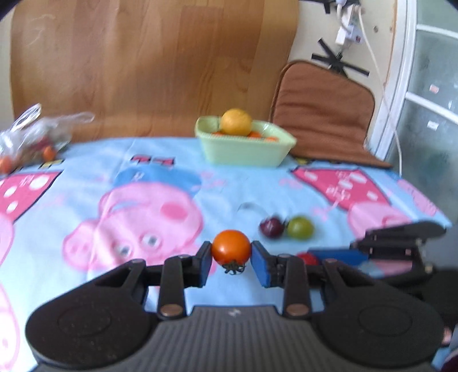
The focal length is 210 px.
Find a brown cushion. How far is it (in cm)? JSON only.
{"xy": [326, 110], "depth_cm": 54.1}
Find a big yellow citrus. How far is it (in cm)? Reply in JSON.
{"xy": [236, 122], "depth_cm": 41.5}
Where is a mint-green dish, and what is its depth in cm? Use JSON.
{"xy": [231, 150], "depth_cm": 33.7}
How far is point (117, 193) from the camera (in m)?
0.255
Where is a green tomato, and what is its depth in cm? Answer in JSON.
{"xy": [299, 227], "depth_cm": 21.6}
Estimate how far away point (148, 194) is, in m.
0.262
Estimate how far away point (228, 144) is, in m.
0.327
